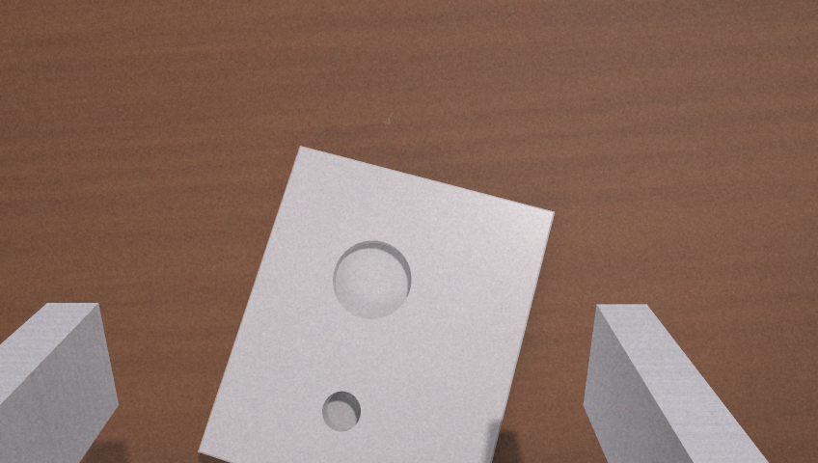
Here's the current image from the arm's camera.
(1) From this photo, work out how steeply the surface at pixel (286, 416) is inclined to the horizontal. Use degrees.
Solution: 0 degrees.
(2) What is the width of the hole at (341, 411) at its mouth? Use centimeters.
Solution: 1cm.
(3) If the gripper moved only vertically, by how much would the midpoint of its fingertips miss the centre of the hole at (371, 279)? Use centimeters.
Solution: 2cm.
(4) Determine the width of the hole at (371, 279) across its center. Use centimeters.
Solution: 2cm.
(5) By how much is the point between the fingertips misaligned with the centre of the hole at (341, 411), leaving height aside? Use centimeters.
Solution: 2cm.
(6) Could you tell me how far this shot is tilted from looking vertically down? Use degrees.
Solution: 12 degrees.
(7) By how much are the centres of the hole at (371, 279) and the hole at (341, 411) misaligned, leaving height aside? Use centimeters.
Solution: 4cm.
